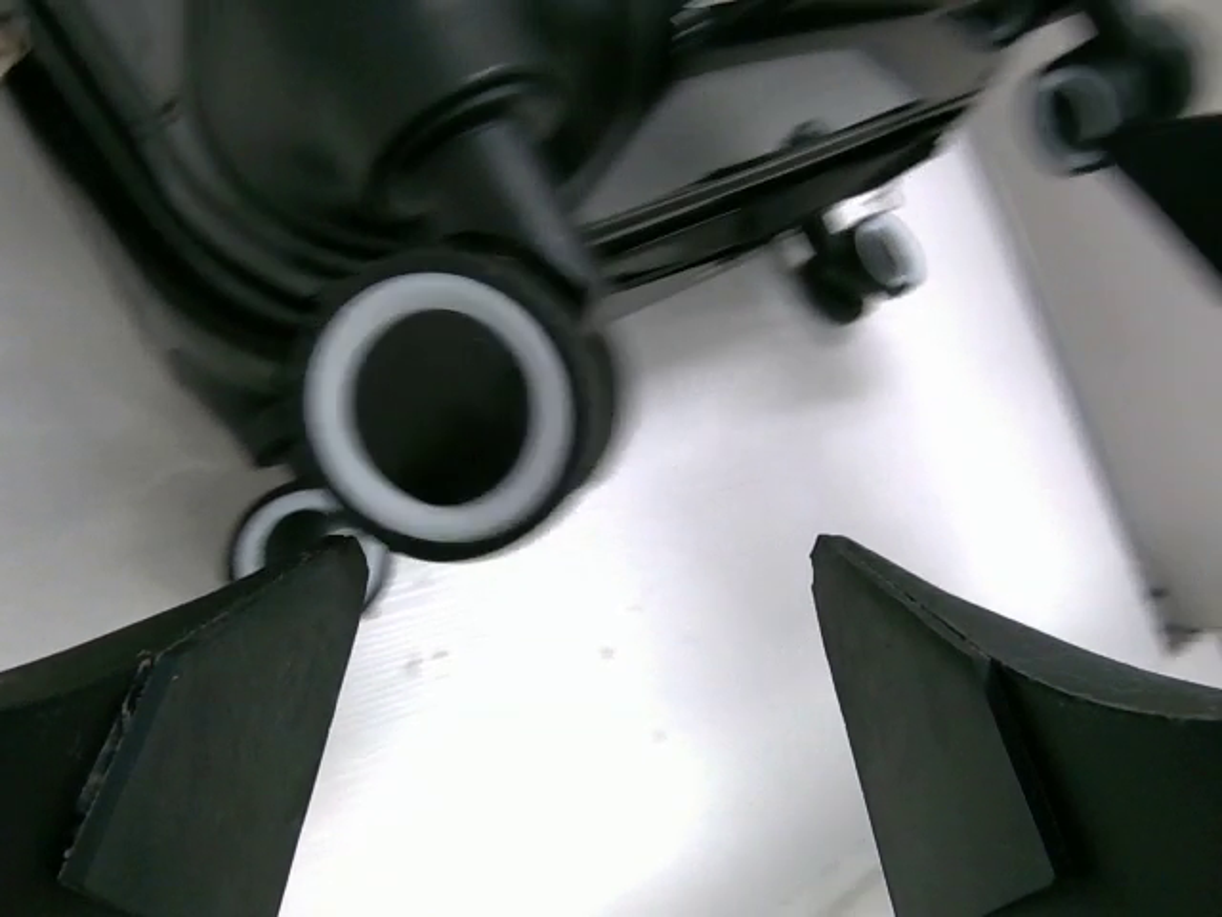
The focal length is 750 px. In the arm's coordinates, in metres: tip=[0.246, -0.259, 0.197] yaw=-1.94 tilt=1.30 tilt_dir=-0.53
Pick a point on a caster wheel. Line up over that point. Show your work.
Caster wheel: pixel (298, 530)
Where the gripper would land: (406, 635)
Error right in the picture ≈ -0.046 m
Error up in the picture ≈ 0.024 m
Picture right, in the arm's axes = (cos(yaw), sin(yaw)) = (cos(-1.94), sin(-1.94)) = (-0.361, -0.933)
Picture up, in the arm's axes = (-sin(yaw), cos(yaw)) = (0.933, -0.361)
Move = error right × picture right + error up × picture up = -0.046 × (-0.361, -0.933) + 0.024 × (0.933, -0.361) = (0.039, 0.034) m
Goal = tip + move = (0.246, -0.259) + (0.039, 0.034) = (0.285, -0.225) m
Length of the move = √(0.039² + 0.034²) = 0.052 m
Already lined up (within 0.02 m)? 0.052 ≥ 0.02, so no
